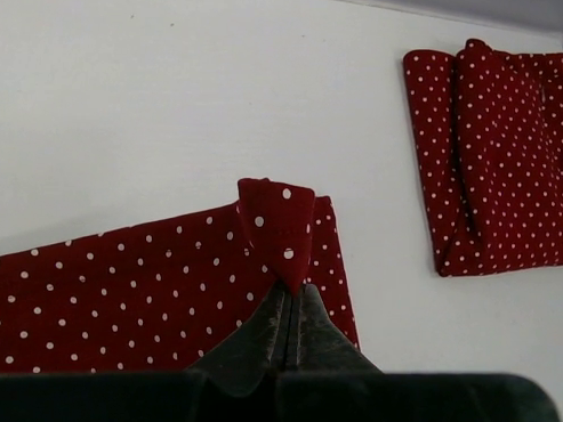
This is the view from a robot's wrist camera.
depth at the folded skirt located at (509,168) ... 369mm
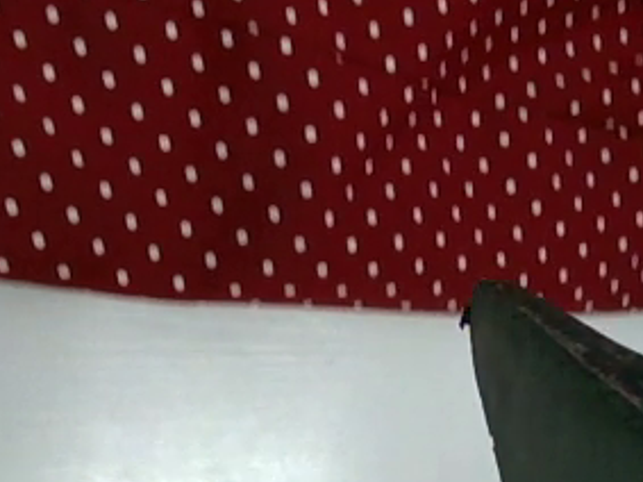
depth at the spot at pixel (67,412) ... 275mm
